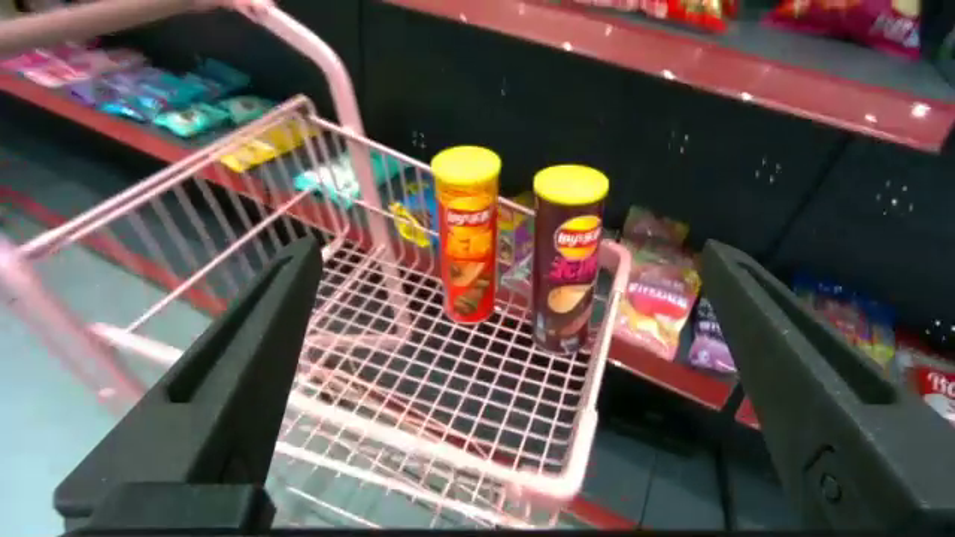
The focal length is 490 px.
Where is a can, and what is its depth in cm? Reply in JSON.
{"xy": [466, 164], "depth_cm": 49.5}
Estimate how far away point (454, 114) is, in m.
0.975
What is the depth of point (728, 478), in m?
1.027
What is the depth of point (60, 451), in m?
1.061
